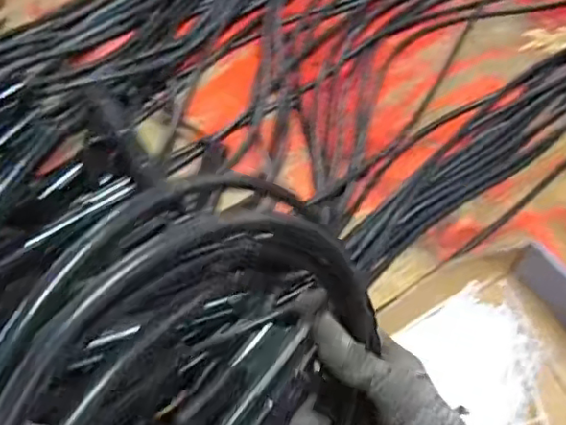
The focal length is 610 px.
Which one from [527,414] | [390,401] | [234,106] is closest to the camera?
[390,401]

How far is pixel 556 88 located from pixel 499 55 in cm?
9.2

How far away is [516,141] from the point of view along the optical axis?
0.725 metres

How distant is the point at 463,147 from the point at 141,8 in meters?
0.446

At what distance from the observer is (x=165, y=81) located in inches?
30.90

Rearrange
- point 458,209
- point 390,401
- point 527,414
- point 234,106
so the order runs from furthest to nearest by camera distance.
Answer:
point 234,106
point 458,209
point 527,414
point 390,401

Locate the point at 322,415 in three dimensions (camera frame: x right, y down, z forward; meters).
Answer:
(0.024, 0.121, 0.357)

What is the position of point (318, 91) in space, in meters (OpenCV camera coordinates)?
(0.047, -0.151, 0.785)

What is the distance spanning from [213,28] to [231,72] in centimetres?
6.6

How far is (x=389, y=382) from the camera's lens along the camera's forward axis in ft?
1.023

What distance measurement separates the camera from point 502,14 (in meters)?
0.864

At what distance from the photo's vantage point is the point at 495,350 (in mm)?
585

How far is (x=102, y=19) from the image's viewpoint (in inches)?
31.55

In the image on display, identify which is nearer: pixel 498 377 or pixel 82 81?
pixel 498 377

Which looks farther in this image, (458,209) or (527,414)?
(458,209)

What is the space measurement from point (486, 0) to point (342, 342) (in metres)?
0.709

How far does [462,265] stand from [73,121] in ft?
1.388

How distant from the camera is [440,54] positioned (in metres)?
0.819

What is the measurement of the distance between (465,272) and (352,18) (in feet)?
1.368

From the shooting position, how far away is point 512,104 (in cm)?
74.7

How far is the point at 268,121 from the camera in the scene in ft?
2.465

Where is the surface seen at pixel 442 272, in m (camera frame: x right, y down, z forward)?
(0.163, 0.061, 0.610)
